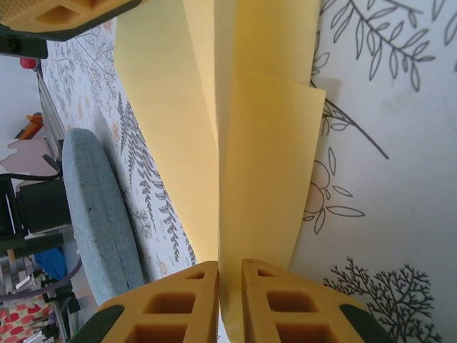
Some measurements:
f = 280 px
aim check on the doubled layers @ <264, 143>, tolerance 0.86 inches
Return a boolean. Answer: false
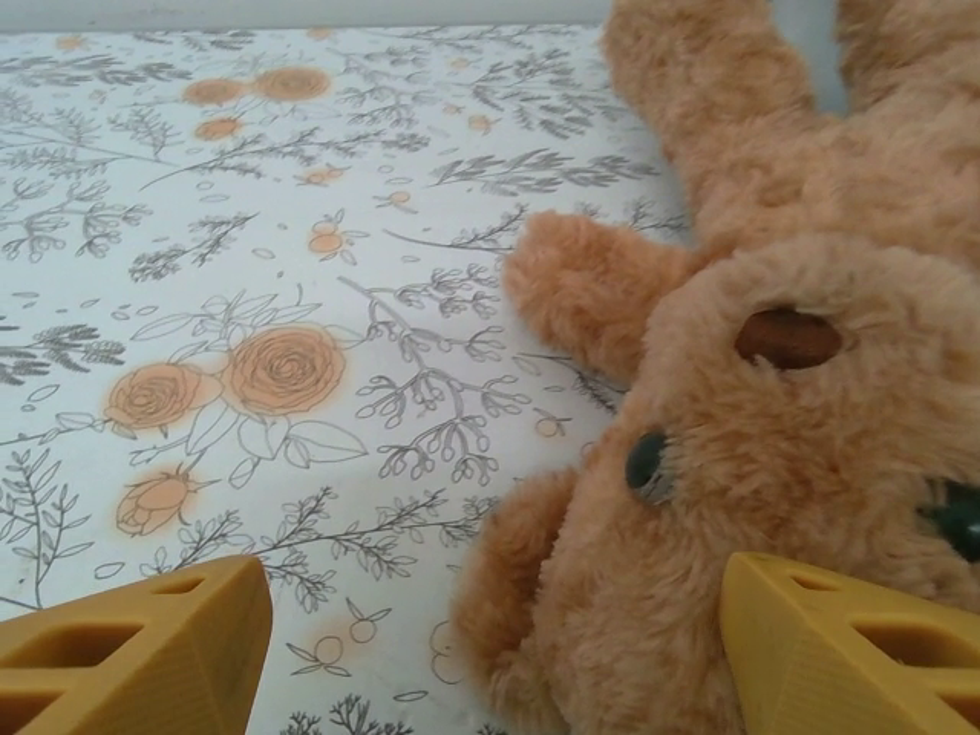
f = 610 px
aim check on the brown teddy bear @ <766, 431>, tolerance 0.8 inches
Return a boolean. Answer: false
